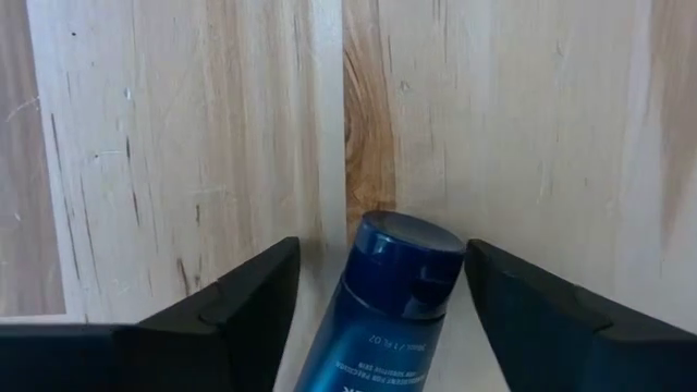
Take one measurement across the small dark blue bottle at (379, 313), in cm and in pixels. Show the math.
Actual size ~ 3.1 cm
Opposite edges: (333, 296), (438, 336)
Apparent size = sqrt((438 - 333)**2 + (336 - 296)**2) = 112 px
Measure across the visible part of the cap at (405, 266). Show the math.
Actual size ~ 2.8 cm
Opposite edges: (352, 248), (453, 283)
Apparent size = sqrt((453 - 352)**2 + (283 - 248)**2) = 107 px
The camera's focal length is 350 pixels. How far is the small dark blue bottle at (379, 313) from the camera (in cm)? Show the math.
Depth = focal length * actual size / apparent size = 350 * 3.1 / 112 = 9.7 cm
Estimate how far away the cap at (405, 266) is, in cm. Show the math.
Depth = focal length * actual size / apparent size = 350 * 2.8 / 107 = 9.2 cm
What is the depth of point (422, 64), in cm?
10.8
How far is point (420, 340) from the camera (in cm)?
9.4
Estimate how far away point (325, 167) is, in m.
0.110
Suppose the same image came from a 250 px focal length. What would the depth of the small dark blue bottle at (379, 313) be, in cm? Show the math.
Depth = focal length * actual size / apparent size = 250 * 3.1 / 112 = 6.9 cm
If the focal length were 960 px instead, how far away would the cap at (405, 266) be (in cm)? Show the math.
Depth = focal length * actual size / apparent size = 960 * 2.8 / 107 = 25.1 cm
